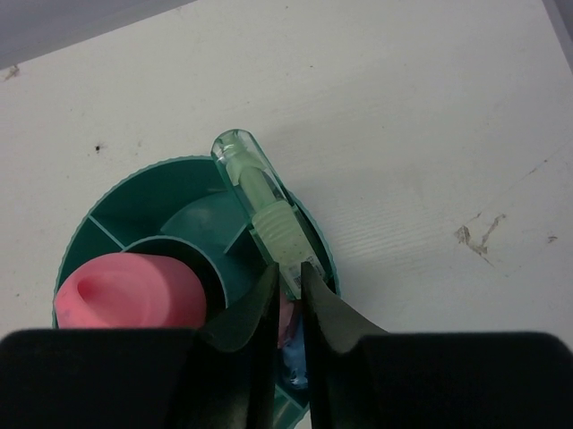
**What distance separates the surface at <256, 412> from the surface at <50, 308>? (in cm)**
roughly 29.3 centimetres

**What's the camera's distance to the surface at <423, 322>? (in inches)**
Its depth is about 9.4 inches.

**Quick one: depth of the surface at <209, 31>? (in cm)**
Around 30.0 centimetres.

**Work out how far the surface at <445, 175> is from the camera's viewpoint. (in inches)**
It's 9.8 inches away.

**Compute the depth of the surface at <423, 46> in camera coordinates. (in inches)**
Maybe 10.5 inches.

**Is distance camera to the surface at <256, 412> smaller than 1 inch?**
no

